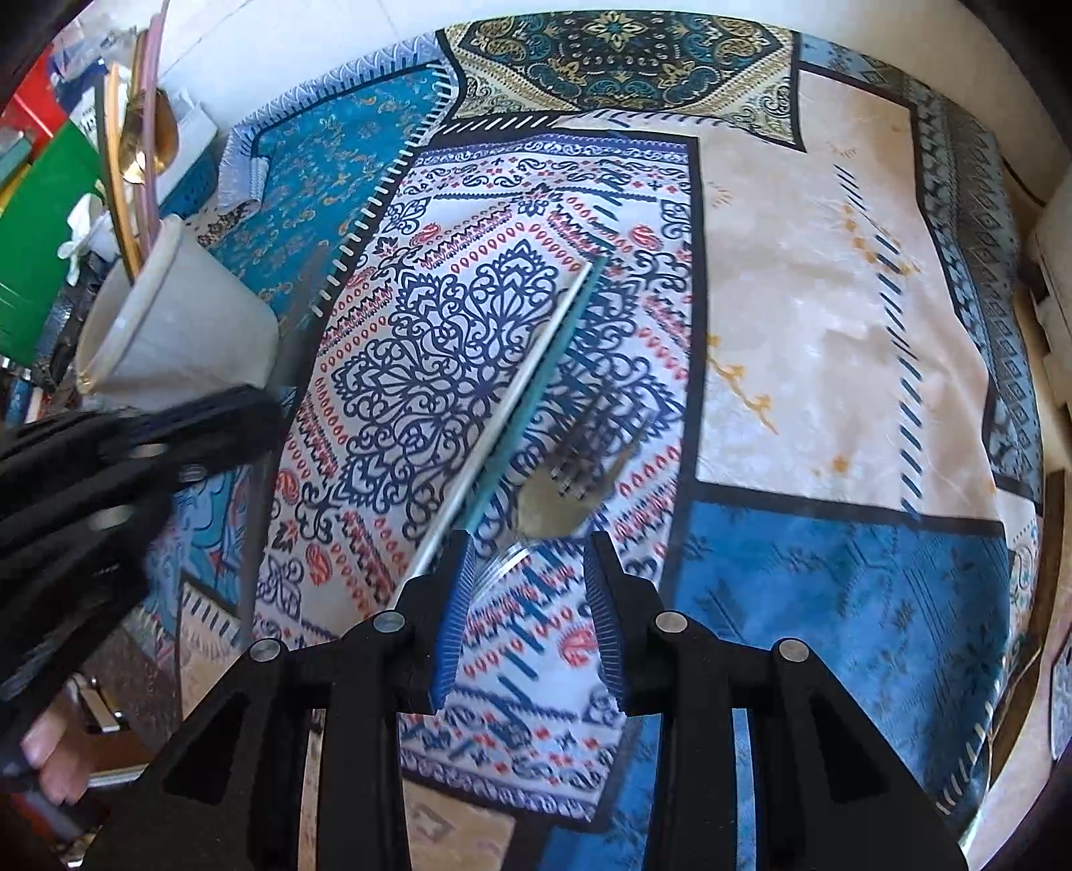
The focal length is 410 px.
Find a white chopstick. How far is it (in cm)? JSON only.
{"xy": [459, 488], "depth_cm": 14.8}
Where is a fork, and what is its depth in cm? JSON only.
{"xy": [571, 482], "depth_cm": 14.0}
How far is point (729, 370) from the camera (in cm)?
13.7
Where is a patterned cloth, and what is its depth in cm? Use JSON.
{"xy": [802, 301], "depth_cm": 13.8}
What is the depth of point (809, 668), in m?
0.057
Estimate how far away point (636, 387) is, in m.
0.143
